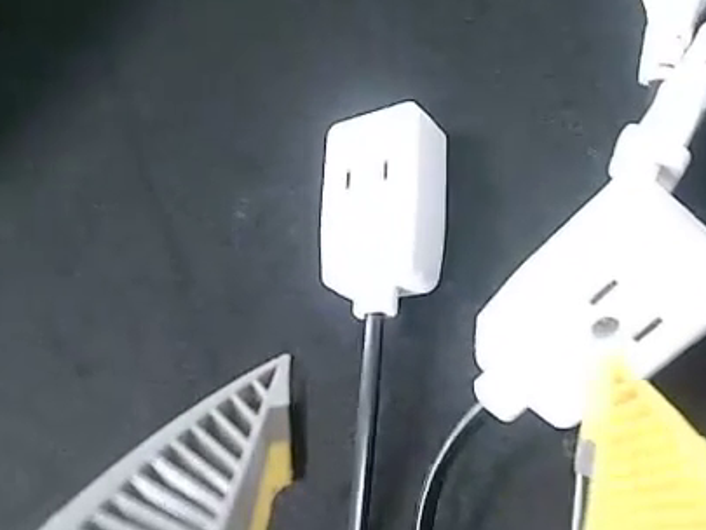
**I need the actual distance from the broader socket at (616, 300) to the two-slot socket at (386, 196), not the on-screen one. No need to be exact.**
around 73 mm

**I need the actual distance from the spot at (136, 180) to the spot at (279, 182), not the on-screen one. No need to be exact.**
around 69 mm

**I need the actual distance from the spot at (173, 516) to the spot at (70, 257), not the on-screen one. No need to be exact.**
around 226 mm

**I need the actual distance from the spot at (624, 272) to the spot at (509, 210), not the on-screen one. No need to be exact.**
around 63 mm

